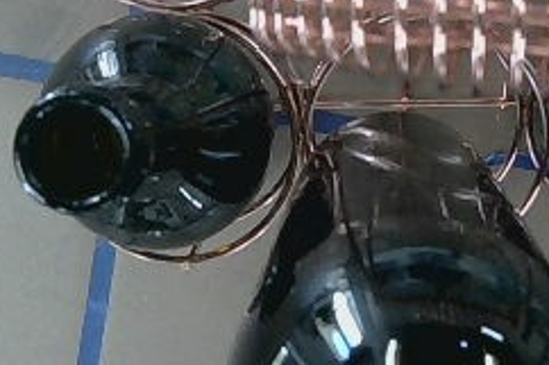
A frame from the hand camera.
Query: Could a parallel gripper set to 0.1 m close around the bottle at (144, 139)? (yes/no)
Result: Yes
